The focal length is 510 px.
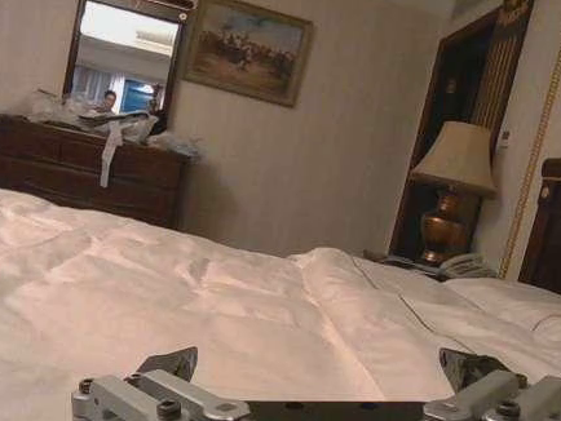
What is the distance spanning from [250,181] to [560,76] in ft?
7.114

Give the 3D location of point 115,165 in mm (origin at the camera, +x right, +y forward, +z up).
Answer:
(-1015, 3172, 271)

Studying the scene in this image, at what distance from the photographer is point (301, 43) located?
374.1 cm

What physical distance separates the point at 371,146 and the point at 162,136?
157.5cm

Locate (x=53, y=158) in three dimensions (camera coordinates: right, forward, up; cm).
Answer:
(-137.9, 313.3, 31.5)

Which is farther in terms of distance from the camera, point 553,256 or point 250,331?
point 553,256

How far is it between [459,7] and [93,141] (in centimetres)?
265.6

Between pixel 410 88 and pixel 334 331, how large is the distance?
3298 millimetres

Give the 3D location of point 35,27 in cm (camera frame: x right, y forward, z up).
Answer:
(-165.6, 352.8, 123.5)

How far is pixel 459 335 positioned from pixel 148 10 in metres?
3.310

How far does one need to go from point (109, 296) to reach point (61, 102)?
9.054 feet

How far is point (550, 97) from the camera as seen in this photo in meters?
2.309

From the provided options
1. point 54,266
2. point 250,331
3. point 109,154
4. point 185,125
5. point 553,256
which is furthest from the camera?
point 185,125

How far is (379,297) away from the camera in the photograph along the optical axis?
1.058 metres

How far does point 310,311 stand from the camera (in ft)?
3.368

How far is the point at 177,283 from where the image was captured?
3.583 feet

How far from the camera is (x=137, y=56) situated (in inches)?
140.64

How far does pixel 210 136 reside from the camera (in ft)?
12.241

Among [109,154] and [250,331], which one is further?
[109,154]

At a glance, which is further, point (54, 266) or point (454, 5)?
point (454, 5)

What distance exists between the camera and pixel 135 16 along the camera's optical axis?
3542 millimetres

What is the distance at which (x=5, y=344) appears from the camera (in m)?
0.630

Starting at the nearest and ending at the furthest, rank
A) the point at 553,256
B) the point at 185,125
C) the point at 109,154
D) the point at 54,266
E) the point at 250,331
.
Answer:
the point at 250,331
the point at 54,266
the point at 553,256
the point at 109,154
the point at 185,125
